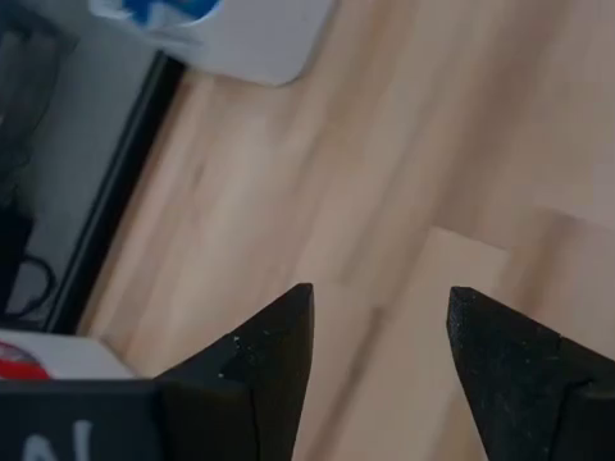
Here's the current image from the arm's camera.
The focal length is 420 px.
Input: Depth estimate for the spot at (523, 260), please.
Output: ~18.7 centimetres.
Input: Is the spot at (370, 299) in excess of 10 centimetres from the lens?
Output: Yes.
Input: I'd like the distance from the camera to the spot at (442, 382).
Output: ~19.6 centimetres.
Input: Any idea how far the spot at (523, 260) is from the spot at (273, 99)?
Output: ~19.8 centimetres.
